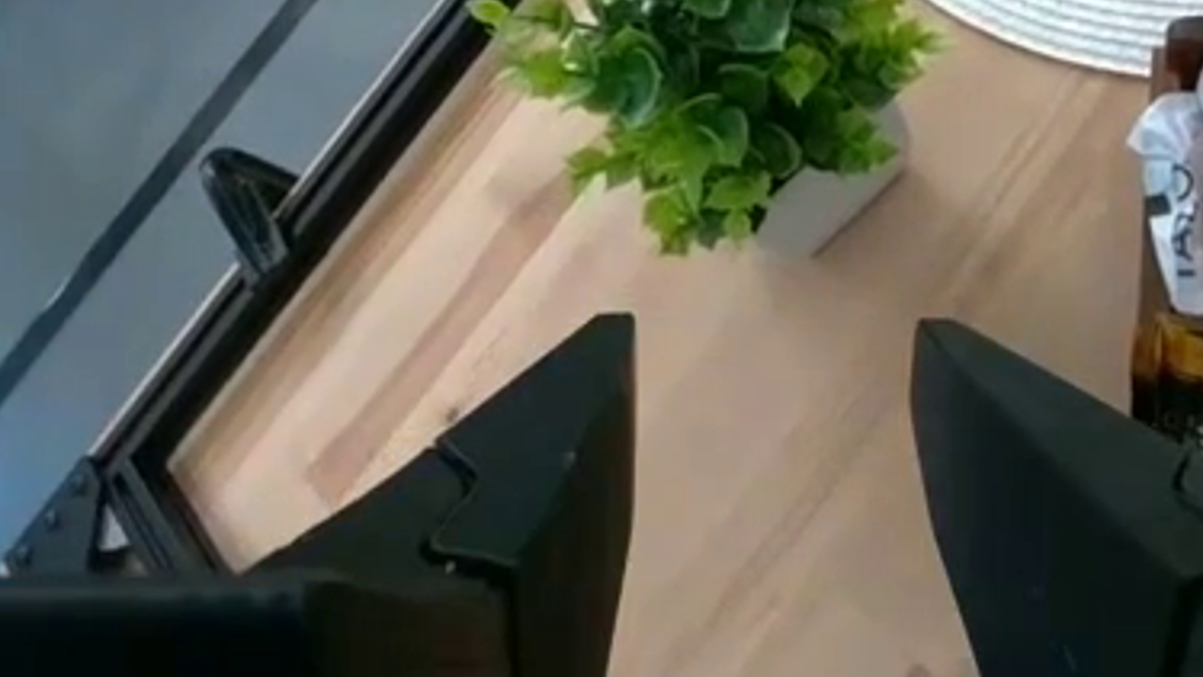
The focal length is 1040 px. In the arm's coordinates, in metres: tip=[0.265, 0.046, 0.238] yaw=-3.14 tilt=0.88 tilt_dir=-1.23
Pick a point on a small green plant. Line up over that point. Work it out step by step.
Small green plant: at (707, 4)
Spot straight below the gripper: (1034, 588)
Offset right in the image ≈ -0.046 m
Offset up in the image ≈ 0.121 m
Image right, in the arm's axes = (cos(yaw), sin(yaw)) = (cos(-3.14), sin(-3.14)) = (-1.000, -0.002)
Image up, in the arm's axes = (-sin(yaw), cos(yaw)) = (0.002, -1.000)
Move = offset right * image right + offset up * image up = -0.046 * (-1.000, -0.002) + 0.121 * (0.002, -1.000) = (0.046, -0.121) m
Target = tip + move = (0.265, 0.046) + (0.046, -0.121) = (0.311, -0.075) m
Length of the move = sqrt(0.046^2 + (-0.121)^2) = 0.129 m
Lined up before the move (within 0.02 m)? 0.129 >= 0.02, so no
